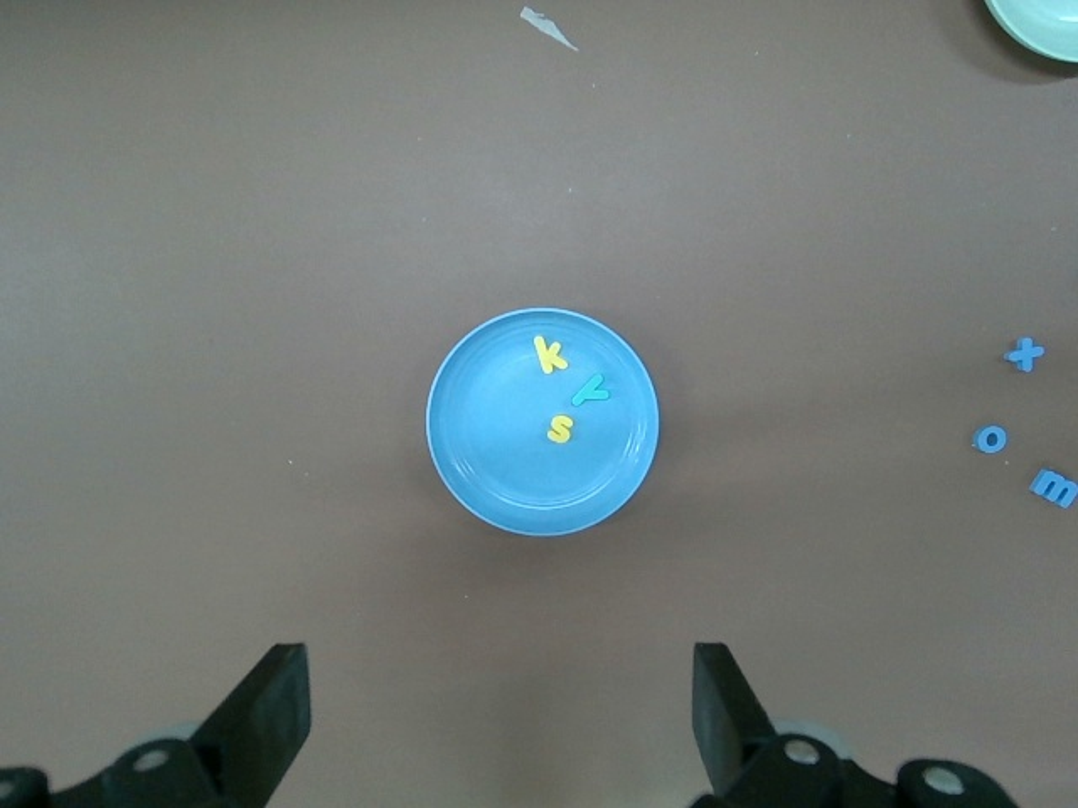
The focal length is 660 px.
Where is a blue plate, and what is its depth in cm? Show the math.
Pixel: (541, 404)
Edges: (426, 422), (657, 422)
Size in the image = 657 - 426 = 231 px
Physical size ~ 19.6 cm
Distance = focal length * physical size / size in the image = 660 * 19.6 / 231 = 56.0 cm
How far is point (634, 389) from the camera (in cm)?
56.1
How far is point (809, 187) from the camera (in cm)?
54.6
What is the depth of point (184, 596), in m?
0.607
